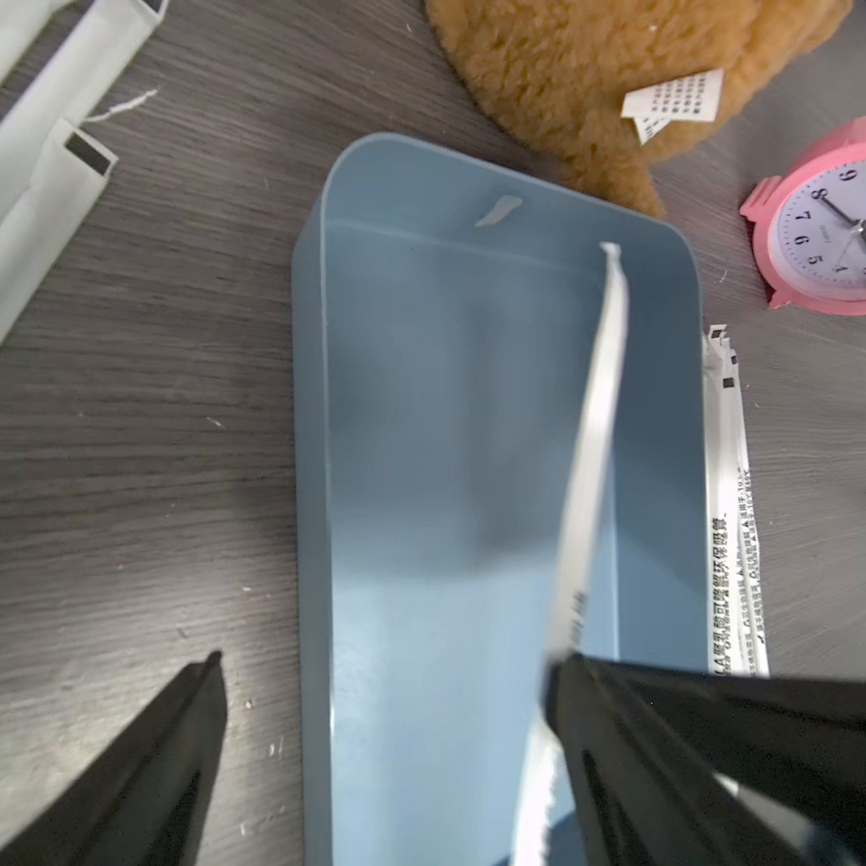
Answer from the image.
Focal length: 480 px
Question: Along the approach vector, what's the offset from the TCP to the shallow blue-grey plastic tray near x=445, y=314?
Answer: About 119 millimetres

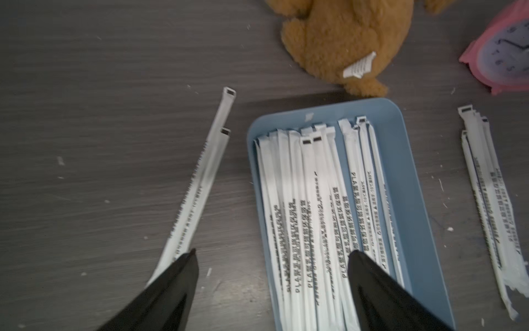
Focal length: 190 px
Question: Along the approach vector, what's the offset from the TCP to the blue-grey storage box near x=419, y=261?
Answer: About 78 millimetres

